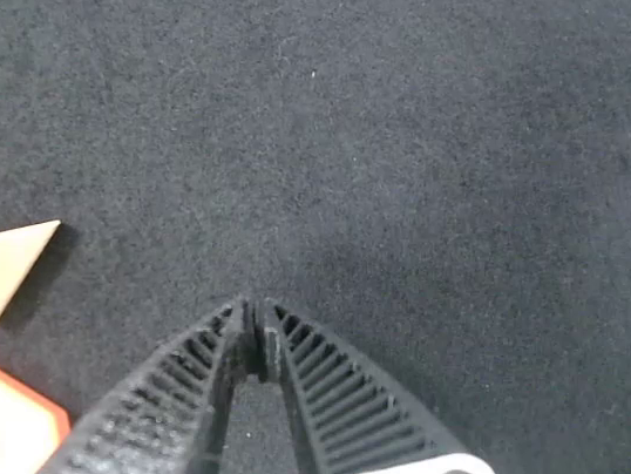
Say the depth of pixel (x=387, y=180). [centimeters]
about 16.7 cm
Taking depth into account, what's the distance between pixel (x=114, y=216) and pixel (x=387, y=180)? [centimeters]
about 8.5 cm
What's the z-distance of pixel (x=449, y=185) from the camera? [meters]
about 0.167 m
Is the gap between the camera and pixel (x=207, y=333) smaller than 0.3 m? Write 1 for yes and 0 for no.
1
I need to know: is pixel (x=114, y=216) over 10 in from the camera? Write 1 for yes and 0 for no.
0
